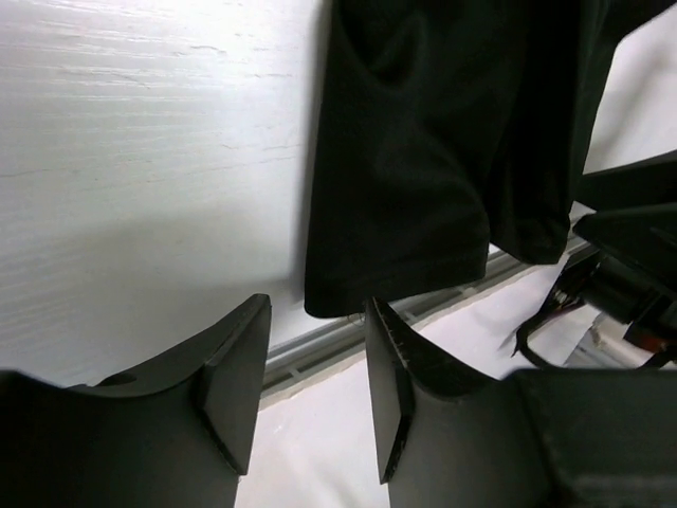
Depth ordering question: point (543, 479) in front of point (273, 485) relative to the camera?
Yes.
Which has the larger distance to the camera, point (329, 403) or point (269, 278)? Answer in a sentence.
It's point (329, 403).
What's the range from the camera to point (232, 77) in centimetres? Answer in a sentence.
It's about 10.8 cm away.
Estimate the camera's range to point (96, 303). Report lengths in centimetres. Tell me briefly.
Somewhere near 11.8 cm.
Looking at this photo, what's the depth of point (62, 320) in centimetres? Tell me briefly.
11.5 cm, roughly.
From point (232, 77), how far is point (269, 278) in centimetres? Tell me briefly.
Looks like 7.4 cm.
